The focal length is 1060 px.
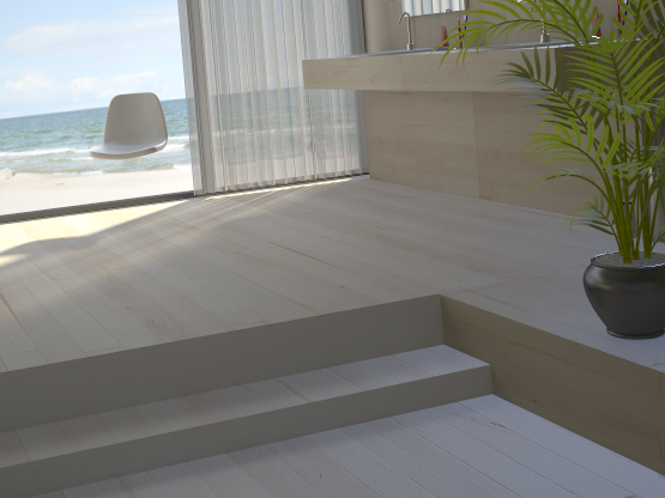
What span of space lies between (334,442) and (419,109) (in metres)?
3.17

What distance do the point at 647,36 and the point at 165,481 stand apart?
171 centimetres

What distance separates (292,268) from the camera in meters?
4.19

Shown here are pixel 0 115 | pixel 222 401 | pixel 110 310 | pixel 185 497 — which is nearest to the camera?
pixel 185 497

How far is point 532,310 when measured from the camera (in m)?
3.37

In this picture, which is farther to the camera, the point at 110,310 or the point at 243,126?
the point at 243,126

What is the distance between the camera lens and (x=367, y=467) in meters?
2.94

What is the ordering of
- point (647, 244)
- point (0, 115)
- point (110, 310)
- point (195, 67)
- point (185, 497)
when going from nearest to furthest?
1. point (185, 497)
2. point (647, 244)
3. point (110, 310)
4. point (195, 67)
5. point (0, 115)

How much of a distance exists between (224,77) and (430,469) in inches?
149

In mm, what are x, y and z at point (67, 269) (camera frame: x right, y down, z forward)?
(-1118, 93, 4455)

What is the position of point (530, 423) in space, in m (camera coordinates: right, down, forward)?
(0.56, 0.49, 3.19)

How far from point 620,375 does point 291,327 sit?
1.02 metres

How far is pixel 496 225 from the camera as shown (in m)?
4.80

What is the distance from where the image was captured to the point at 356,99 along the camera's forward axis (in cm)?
659

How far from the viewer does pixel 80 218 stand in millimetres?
5863

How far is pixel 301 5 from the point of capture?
6.35 metres

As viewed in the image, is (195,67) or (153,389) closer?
(153,389)

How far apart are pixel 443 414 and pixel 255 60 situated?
352 centimetres

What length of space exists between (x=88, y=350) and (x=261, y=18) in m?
3.46

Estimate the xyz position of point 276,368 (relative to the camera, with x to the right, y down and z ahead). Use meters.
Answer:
(-0.18, 0.37, 3.42)

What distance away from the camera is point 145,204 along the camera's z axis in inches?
245

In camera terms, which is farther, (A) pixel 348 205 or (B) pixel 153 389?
(A) pixel 348 205

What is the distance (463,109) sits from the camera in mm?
5572
